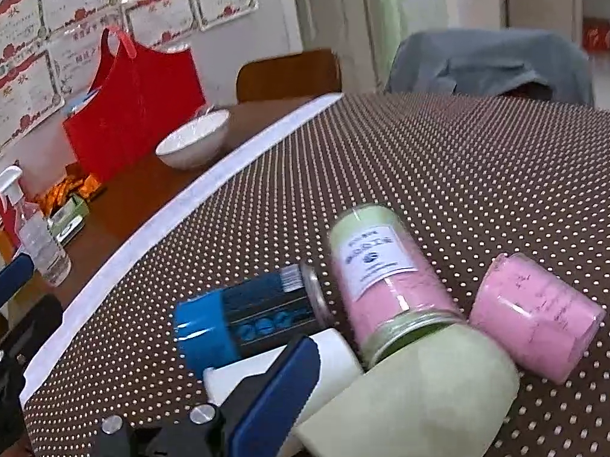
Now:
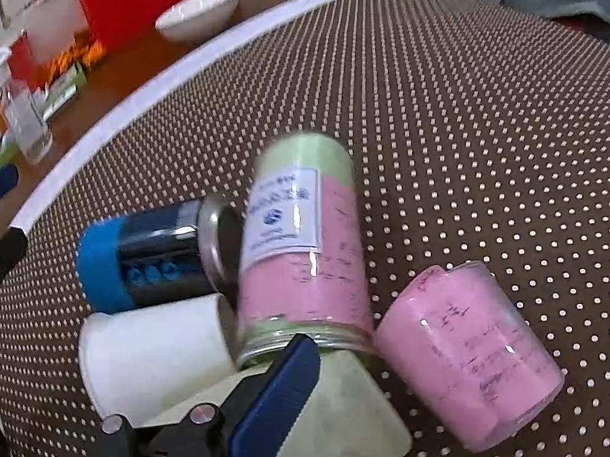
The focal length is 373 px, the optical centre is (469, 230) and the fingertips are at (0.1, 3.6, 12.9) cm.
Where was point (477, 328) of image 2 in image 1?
[540, 284]
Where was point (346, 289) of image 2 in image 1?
[440, 290]
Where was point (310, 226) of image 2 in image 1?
[402, 257]
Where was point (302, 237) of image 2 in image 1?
[400, 263]
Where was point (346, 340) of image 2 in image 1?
[453, 317]
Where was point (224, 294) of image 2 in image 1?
[334, 328]
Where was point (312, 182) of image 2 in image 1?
[389, 232]
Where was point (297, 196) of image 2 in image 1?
[384, 242]
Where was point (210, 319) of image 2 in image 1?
[334, 341]
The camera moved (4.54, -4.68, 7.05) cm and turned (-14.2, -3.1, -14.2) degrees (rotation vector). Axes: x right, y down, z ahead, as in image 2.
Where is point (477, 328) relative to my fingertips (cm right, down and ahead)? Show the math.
In image 1: (540, 284)
Lens distortion: small
Without the rotation = (540, 284) rotated by (14.2, 3.1, 14.2) degrees = (556, 210)
Disparity in y = 210 - 328 = -118 px
Pixels from centre = 210 - 230 = -20 px
Depth = (focal length * move down - pixels from centre * move ahead) / disparity = (373 * (-4.68) - (-20) * 7.05) / (-118) = (-1745.64 - (-141)) / (-118) = -1604.64 / (-118) = 13.6 cm
Right of the camera = (x - centre x) * depth / focal length = (477 - 469) * 13.6 / 373 = 0.3 cm
Down from the camera = (y - centre y) * depth / focal length = (328 - 230) * 13.6 / 373 = 3.6 cm
From the fingertips = (right, down, depth) - fingertips = (0.3, 3.6, 13.6) - (0.1, 3.6, 12.9) = (0.2, 0.0, 0.7) cm
If I closed now, would that point be between the fingertips? maybe
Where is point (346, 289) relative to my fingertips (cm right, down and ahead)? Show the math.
In image 1: (440, 290)
Lens distortion: small
Without the rotation = (440, 290) rotated by (14.2, 3.1, 14.2) degrees = (458, 191)
Disparity in x = 458 - 346 = 112 px
Pixels from centre = 458 - 469 = -11 px
Depth = (focal length * move right - pixels from centre * move ahead) / disparity = (373 * 4.54 - (-11) * 7.05) / 112 = (1693.42 - (-77.55)) / 112 = 1770.97 / 112 = 15.8 cm
Right of the camera ~ -5.5 cm
Down from the camera ~ 2.6 cm
From the fingertips = (right, down, depth) - fingertips = (-5.5, 2.6, 15.8) - (0.1, 3.6, 12.9) = (-5.6, -1.0, 2.9) cm
If I closed now, would that point be between the fingertips? no
